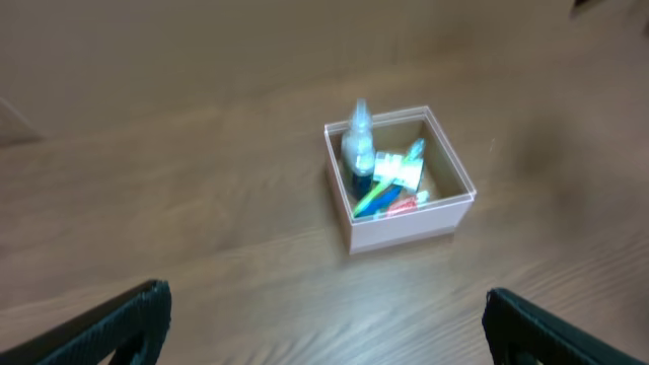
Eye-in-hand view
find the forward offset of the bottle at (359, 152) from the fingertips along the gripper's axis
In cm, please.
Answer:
Around 40.1 centimetres forward.
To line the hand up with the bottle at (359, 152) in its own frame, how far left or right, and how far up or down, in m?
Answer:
It's 0.051 metres to the right and 0.106 metres down in the gripper's frame.
